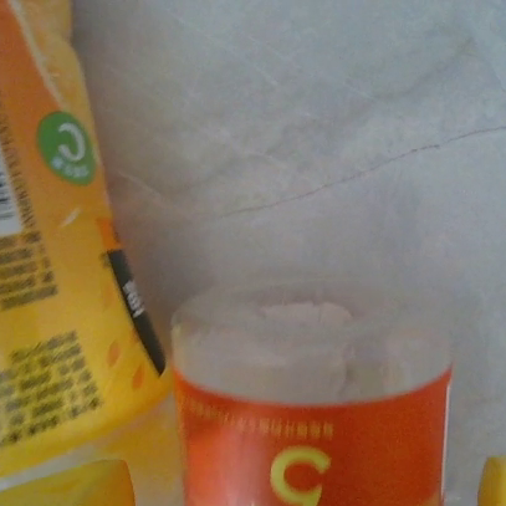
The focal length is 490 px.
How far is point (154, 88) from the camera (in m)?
0.135
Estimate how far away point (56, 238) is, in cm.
9.7
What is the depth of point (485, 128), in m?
0.126
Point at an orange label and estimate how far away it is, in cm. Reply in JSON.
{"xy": [315, 502], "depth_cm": 8.0}
